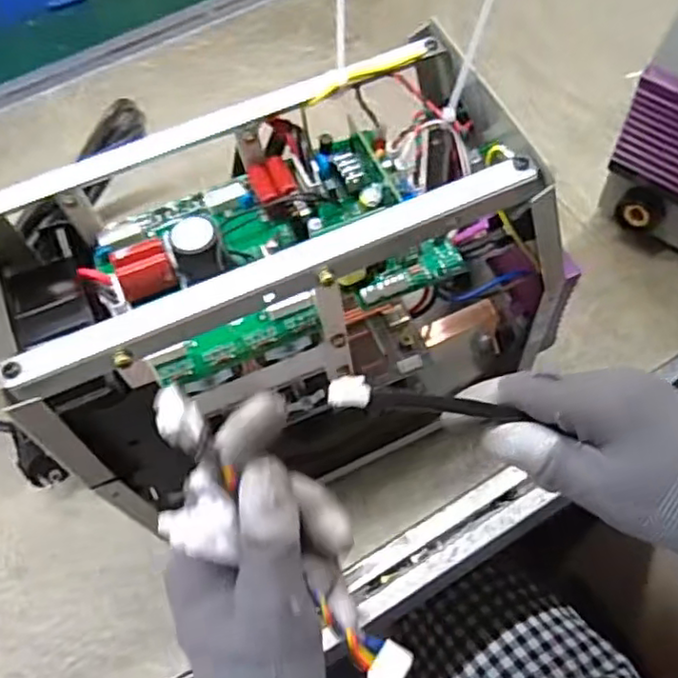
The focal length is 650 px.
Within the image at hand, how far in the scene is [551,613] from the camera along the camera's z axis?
591 mm

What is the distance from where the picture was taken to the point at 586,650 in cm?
55.5

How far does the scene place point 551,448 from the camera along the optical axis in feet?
0.959

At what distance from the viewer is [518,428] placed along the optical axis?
298mm

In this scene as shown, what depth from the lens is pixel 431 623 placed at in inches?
24.14

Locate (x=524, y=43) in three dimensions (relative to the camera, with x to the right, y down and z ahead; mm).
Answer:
(210, -318, 732)

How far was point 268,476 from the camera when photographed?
0.265 metres

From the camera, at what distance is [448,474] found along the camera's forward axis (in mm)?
482

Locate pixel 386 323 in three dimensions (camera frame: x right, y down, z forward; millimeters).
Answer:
(36, -7, 442)

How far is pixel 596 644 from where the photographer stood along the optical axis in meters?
0.563

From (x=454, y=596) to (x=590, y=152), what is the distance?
459 mm

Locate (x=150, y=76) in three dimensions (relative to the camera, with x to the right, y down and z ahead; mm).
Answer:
(-194, -274, 753)

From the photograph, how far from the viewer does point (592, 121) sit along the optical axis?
2.167 feet
